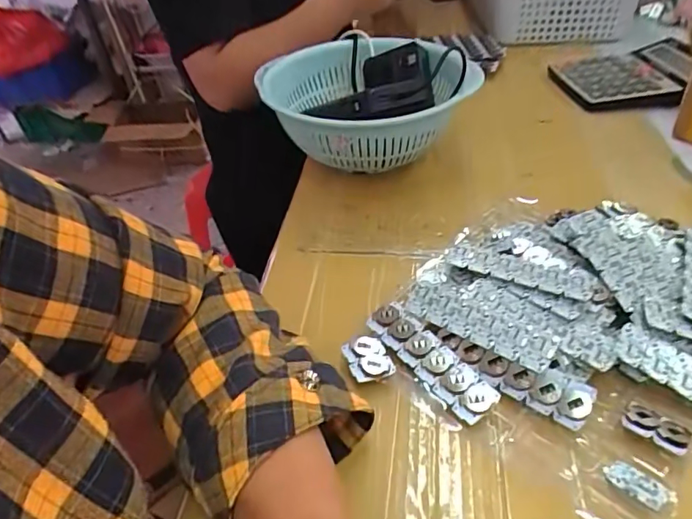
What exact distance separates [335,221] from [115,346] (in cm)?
39.7

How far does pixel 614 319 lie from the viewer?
0.347 meters

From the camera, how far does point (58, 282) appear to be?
0.234 metres

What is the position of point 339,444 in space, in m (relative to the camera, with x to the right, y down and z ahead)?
(-0.004, 0.117, 0.313)

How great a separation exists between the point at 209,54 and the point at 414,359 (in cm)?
56.2

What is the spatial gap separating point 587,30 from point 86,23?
1.727 meters

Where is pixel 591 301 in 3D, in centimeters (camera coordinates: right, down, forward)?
(17.7, 3.0, 35.3)

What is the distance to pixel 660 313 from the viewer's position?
1.105 feet

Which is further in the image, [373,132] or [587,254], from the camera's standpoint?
[373,132]

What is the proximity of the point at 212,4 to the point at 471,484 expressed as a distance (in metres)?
0.586

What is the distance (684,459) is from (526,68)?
0.608m

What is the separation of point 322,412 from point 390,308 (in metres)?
0.128

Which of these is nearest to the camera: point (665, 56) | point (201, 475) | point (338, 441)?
point (201, 475)

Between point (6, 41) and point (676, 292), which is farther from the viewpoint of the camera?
point (6, 41)

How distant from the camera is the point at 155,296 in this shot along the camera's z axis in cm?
27.8

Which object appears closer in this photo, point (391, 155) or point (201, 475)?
point (201, 475)

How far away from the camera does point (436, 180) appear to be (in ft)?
1.986

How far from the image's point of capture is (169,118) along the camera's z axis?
1879mm

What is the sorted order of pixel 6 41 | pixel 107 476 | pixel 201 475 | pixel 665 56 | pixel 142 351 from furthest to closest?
1. pixel 6 41
2. pixel 665 56
3. pixel 142 351
4. pixel 201 475
5. pixel 107 476

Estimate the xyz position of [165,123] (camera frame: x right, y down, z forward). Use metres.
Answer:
(-0.669, -0.505, 1.861)

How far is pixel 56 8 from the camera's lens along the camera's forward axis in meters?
1.839

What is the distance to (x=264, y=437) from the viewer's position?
247 millimetres

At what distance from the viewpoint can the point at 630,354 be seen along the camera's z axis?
320 millimetres
